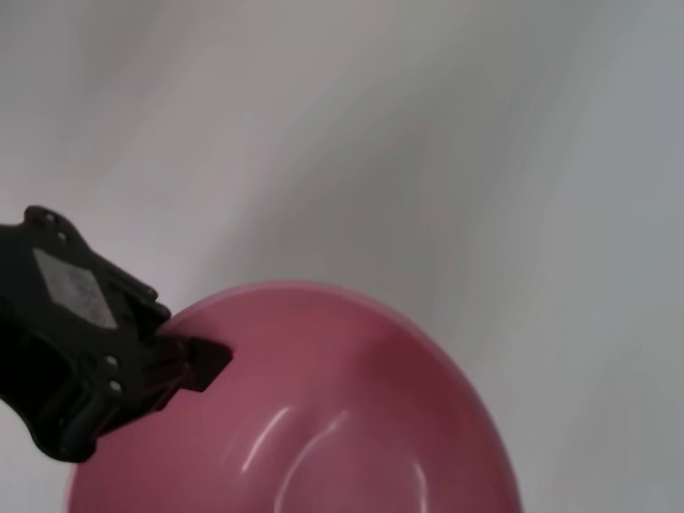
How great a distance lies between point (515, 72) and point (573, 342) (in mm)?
147

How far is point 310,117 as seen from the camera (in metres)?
0.387

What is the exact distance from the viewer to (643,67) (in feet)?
1.147

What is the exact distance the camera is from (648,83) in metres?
0.348

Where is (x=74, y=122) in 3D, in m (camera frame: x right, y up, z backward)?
(-0.159, 0.081, -0.424)

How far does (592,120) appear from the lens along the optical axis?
13.81 inches

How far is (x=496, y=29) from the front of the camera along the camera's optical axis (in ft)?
1.201

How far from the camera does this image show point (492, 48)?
36.6 centimetres

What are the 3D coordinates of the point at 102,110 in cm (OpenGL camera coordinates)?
(-14.0, 8.8, -42.1)

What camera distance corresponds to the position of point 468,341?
34.7 cm

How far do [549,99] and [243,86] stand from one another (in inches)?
6.92

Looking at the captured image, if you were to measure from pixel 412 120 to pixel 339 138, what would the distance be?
42 millimetres

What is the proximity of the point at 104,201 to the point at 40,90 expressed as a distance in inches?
3.55

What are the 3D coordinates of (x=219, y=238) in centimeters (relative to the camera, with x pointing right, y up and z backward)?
(-6.2, 0.7, -39.0)

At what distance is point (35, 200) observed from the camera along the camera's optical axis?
424 millimetres

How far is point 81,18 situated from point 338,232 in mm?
222

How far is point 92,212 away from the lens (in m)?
0.413

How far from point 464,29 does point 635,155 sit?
0.372 ft
